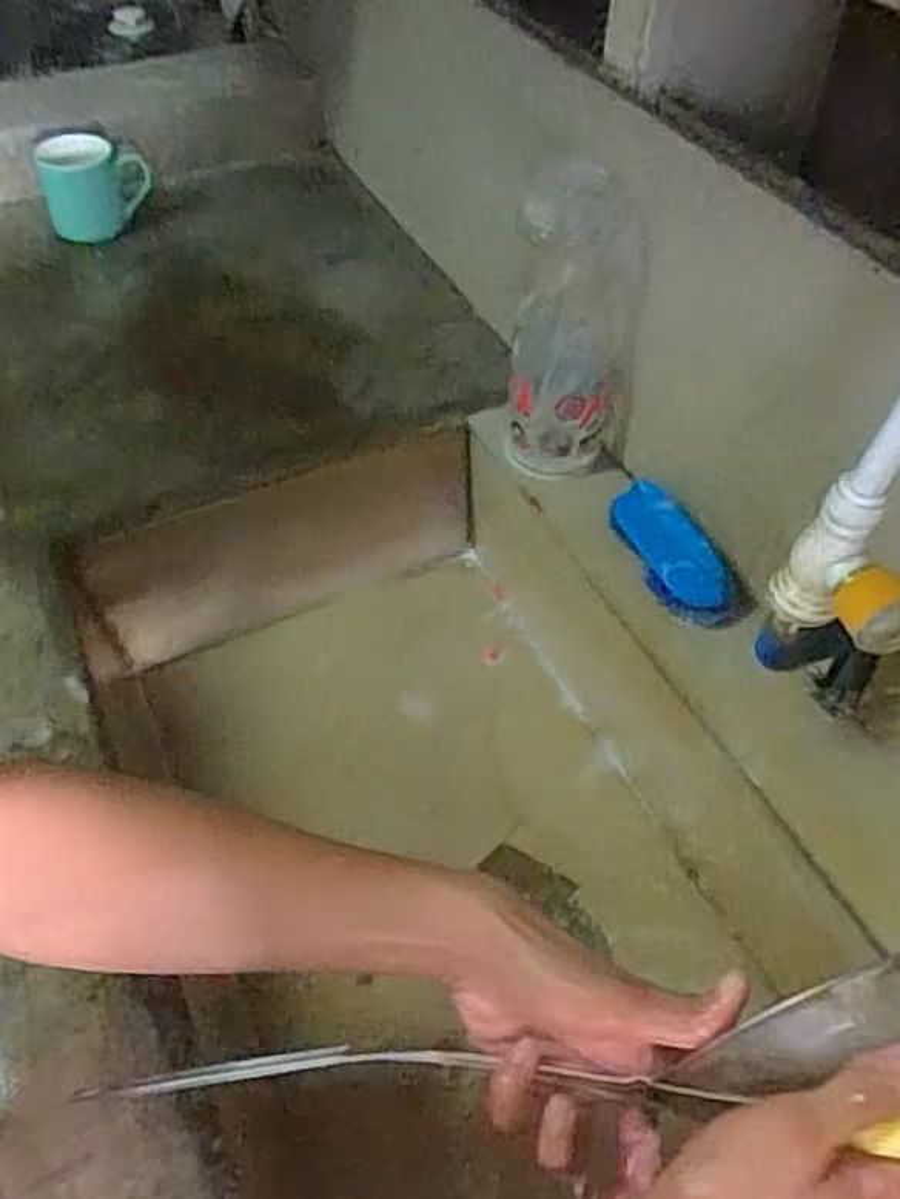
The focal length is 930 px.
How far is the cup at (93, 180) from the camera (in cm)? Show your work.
Edge pixels: (40, 185), (152, 185)
Actual size across the line of sight ≈ 12.6 cm
Apparent size = 152 − 40 = 112 px
Distance from the camera = focal length × actual size ÷ apparent size = 930 × 12.6 ÷ 112 = 104.6 cm
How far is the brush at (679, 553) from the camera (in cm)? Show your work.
Edge pixels: (620, 491), (730, 624)
Actual size across the line of sight ≈ 13.5 cm
Apparent size = √((730 − 620)² + (624 − 491)²) = 173 px
Distance from the camera = focal length × actual size ÷ apparent size = 930 × 13.5 ÷ 173 = 72.6 cm
